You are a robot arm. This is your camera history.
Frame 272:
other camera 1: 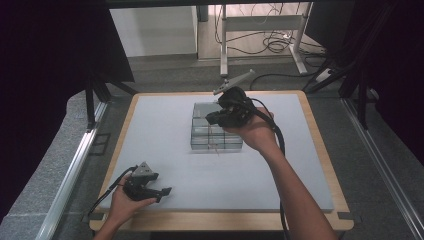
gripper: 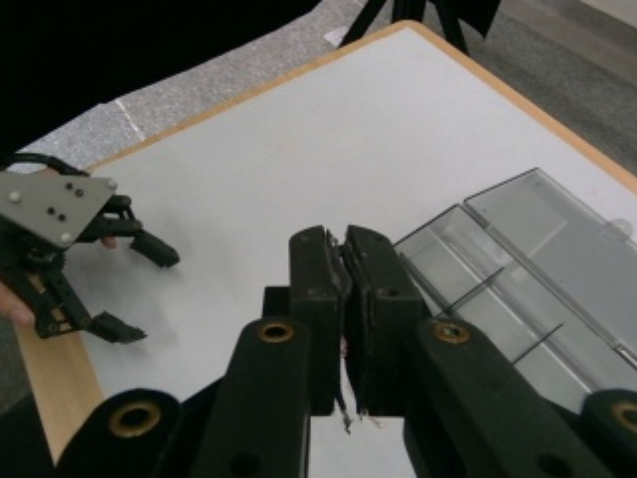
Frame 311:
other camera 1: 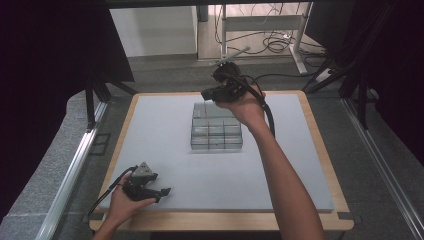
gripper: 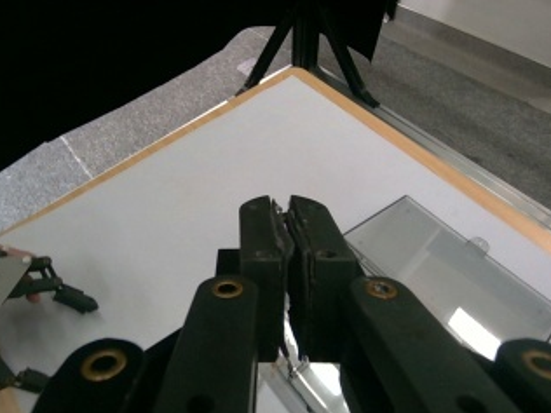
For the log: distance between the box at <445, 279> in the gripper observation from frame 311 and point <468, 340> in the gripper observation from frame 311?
6.1 cm
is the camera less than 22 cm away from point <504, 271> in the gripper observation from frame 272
no
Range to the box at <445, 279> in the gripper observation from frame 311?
39.8 cm
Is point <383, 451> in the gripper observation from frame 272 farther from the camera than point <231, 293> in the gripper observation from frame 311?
yes
